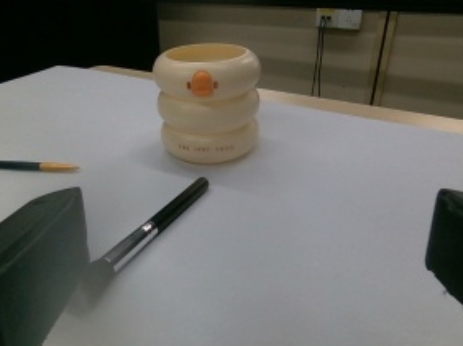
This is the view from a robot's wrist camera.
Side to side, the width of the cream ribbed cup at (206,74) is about 0.096 metres.
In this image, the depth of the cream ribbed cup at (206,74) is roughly 0.301 metres.
